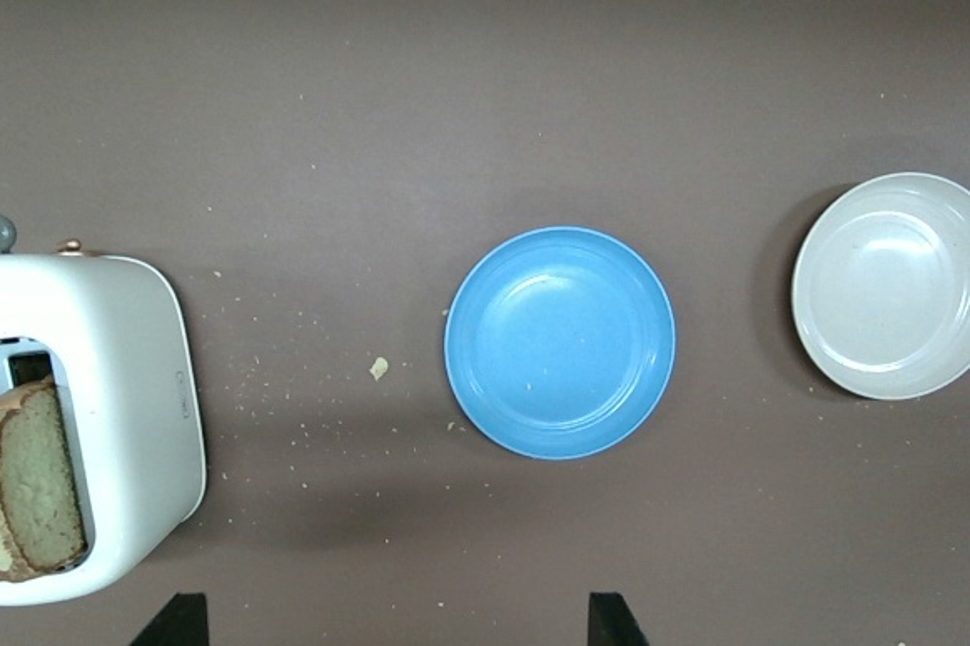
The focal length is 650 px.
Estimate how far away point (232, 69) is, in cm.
52.6
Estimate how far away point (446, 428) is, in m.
0.573
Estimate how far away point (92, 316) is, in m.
0.396
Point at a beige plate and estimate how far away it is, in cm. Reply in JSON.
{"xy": [890, 286], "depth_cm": 57.1}
